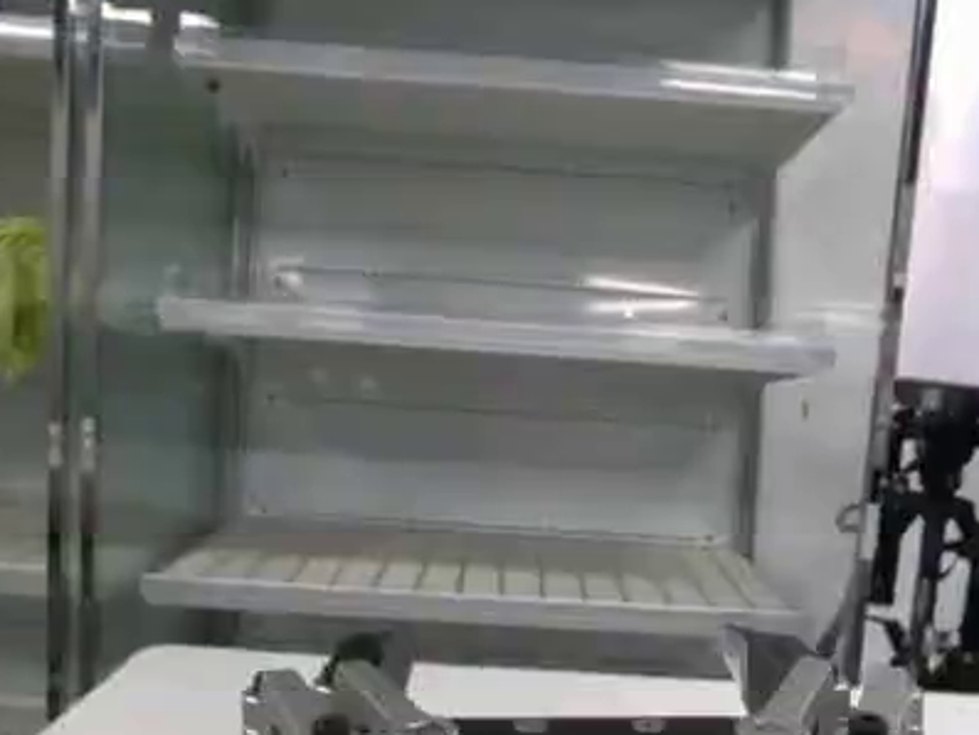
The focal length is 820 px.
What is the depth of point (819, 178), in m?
1.236
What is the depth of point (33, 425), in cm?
142.1
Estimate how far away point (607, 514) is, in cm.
145.5
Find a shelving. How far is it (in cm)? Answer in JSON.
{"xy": [733, 114], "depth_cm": 110.4}
